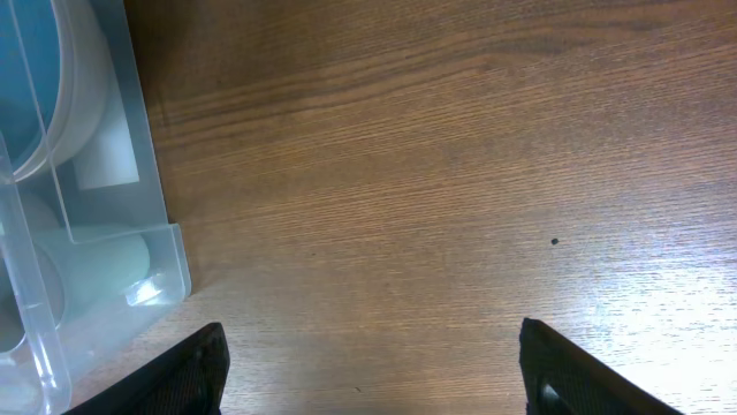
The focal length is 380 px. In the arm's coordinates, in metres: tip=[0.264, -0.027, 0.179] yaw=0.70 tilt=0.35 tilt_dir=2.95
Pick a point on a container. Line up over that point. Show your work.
Container: pixel (70, 110)
Going straight down, the gripper lands at: (424, 215)
Offset right in the image ≈ -0.245 m
Offset up in the image ≈ 0.074 m
Image right, in the arm's axes = (cos(yaw), sin(yaw)) = (cos(0.70), sin(0.70)) = (0.765, 0.644)
Image up, in the arm's axes = (-sin(yaw), cos(yaw)) = (-0.644, 0.765)
Move = offset right × image right + offset up × image up = -0.245 × (0.765, 0.644) + 0.074 × (-0.644, 0.765) = (-0.235, -0.101) m
Goal = tip + move = (0.264, -0.027) + (-0.235, -0.101) = (0.029, -0.128) m
Length of the move = √((-0.235)² + (-0.101)²) = 0.256 m
Lined up before moving (within 0.02 m)? 0.256 ≥ 0.02, so no
